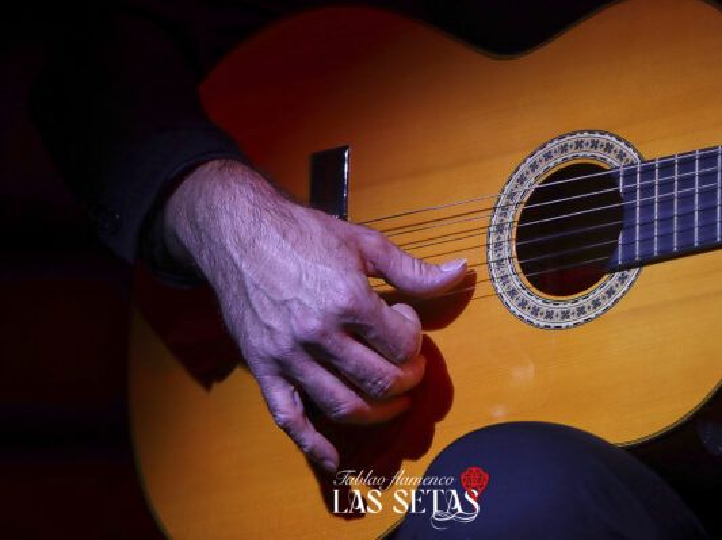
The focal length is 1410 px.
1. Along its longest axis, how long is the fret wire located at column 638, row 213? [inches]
It's about 2.2 inches long.
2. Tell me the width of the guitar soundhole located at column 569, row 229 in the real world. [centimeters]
About 9.1 centimeters across.
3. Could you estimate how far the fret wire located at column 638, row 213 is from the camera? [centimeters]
I'd say 86.7 centimeters.
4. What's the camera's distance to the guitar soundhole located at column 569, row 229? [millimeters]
It's about 960 millimeters away.
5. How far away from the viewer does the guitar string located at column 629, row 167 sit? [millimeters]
The camera is 879 millimeters from the guitar string located at column 629, row 167.
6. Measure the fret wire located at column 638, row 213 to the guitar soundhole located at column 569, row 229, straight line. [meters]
My estimate is 0.098 meters.
